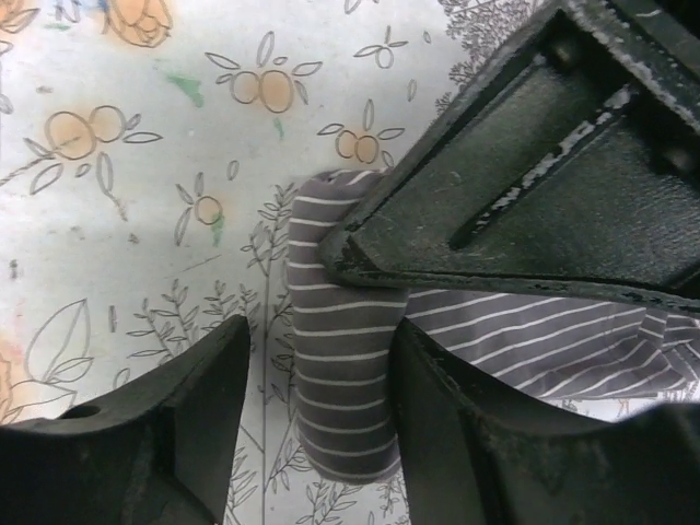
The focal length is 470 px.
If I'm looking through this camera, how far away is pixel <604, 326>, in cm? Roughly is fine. 20 centimeters
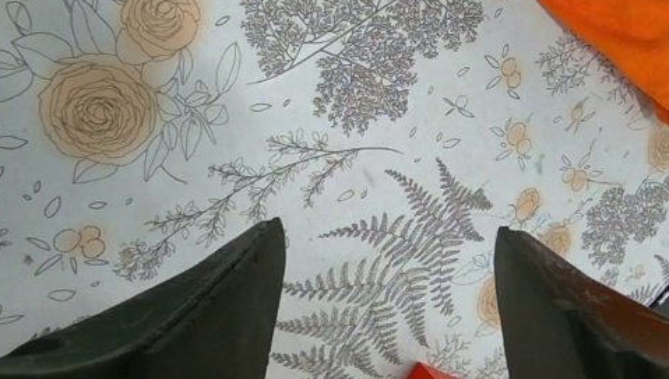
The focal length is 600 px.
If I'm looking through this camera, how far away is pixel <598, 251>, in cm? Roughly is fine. 37 centimeters
